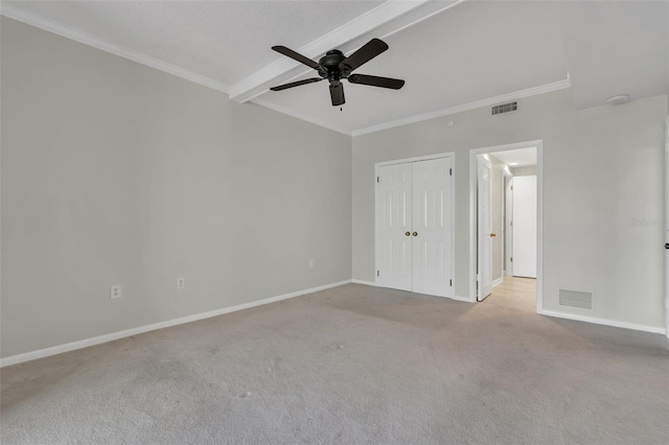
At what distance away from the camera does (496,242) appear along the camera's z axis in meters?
5.28

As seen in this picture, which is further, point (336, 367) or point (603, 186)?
point (603, 186)

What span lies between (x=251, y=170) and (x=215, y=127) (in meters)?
0.67

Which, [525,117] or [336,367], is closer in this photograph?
[336,367]

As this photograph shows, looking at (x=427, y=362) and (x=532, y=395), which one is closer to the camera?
(x=532, y=395)

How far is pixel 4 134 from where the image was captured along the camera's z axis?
7.67 ft

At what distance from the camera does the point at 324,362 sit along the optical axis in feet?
7.96

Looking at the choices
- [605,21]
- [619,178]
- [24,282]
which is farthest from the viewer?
[619,178]

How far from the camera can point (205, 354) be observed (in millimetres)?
2570

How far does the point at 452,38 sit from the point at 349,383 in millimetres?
2977

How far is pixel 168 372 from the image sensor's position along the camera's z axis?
227cm

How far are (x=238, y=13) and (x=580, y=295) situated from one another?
4.49m

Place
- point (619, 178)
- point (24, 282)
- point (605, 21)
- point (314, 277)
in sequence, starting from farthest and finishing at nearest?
point (314, 277) > point (619, 178) > point (24, 282) > point (605, 21)

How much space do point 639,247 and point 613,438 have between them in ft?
8.19

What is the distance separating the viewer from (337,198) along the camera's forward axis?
210 inches

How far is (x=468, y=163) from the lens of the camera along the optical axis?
166 inches

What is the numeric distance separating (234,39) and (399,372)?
3.18 m

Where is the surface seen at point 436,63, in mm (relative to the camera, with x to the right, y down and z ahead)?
(1048, -1639, 3082)

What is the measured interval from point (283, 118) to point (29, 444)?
4.00 meters

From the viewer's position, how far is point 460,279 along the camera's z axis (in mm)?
4316

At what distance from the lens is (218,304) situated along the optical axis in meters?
3.67

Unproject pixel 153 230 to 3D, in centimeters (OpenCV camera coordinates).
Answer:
(-190, 8, 314)

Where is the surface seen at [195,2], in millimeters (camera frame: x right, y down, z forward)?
(-1048, -1664, 2268)
